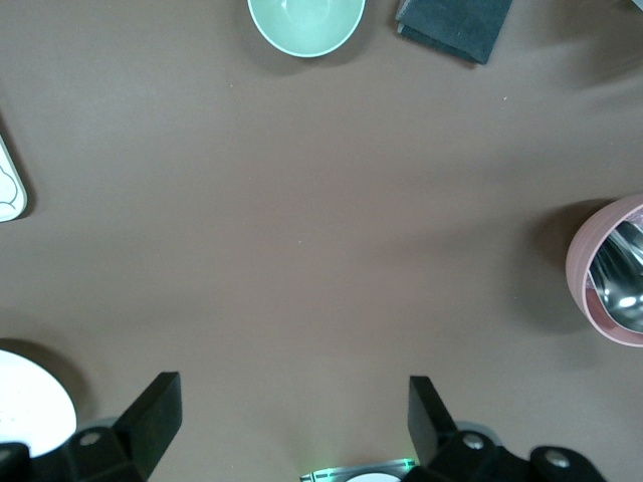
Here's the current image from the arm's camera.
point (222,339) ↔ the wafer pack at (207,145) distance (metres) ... not in this picture
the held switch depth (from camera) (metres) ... held switch not found
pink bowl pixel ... (578,267)
